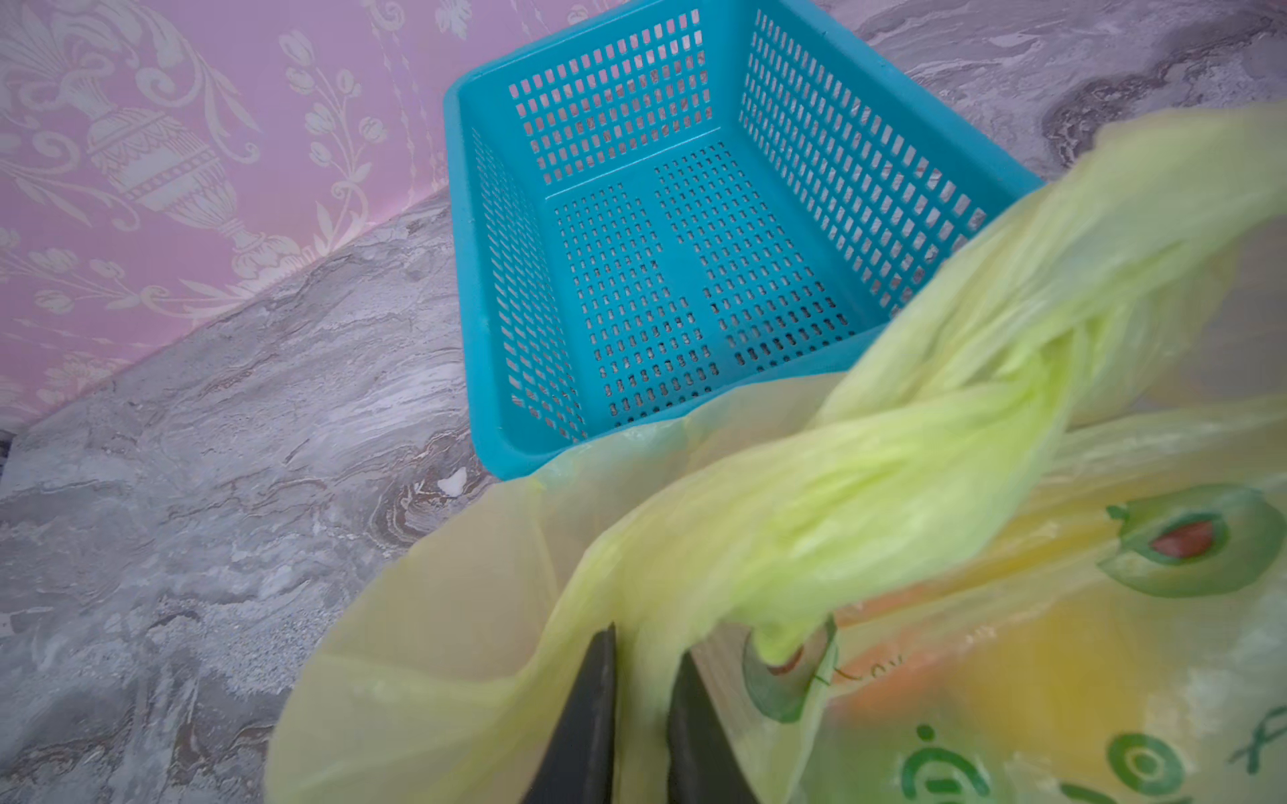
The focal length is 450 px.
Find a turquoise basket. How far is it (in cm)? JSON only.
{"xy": [717, 188], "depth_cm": 38.9}
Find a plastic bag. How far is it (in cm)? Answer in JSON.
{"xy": [972, 394], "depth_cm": 7.3}
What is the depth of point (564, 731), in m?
0.064
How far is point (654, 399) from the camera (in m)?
0.301
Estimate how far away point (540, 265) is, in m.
0.356
